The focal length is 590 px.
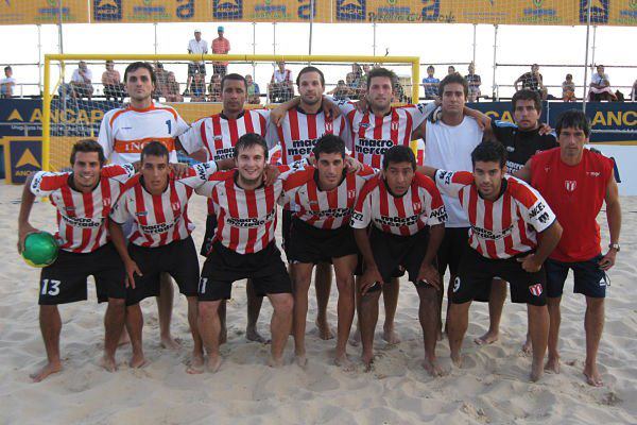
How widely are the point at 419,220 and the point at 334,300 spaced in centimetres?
192

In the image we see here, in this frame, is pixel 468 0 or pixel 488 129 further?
pixel 468 0

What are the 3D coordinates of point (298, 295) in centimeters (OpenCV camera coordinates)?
(-14, 59, 419)

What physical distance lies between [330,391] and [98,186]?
2.01 metres

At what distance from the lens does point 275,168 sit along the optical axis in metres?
3.98

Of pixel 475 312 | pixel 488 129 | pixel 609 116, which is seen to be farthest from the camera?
pixel 609 116

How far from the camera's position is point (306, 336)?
15.5ft

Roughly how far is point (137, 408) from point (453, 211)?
2.48 m

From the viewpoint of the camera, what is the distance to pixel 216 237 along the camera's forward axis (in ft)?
13.5

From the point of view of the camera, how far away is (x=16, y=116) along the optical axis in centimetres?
1402

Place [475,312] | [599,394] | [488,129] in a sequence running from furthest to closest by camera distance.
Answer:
[475,312], [488,129], [599,394]

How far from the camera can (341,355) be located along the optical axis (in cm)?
411

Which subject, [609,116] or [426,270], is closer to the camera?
[426,270]

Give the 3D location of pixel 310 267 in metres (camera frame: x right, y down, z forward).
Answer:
(-0.06, 0.39, 4.20)

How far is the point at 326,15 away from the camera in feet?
49.0

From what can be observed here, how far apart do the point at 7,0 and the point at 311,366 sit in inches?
599

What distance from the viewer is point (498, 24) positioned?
15062mm

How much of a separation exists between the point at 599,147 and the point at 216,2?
392 inches

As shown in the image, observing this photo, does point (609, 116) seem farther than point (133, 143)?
Yes

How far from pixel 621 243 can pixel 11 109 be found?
1318 centimetres

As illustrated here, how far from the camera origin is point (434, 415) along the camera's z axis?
339 centimetres

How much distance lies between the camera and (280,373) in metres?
3.91

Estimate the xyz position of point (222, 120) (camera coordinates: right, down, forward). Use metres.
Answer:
(-0.75, -0.72, 4.63)
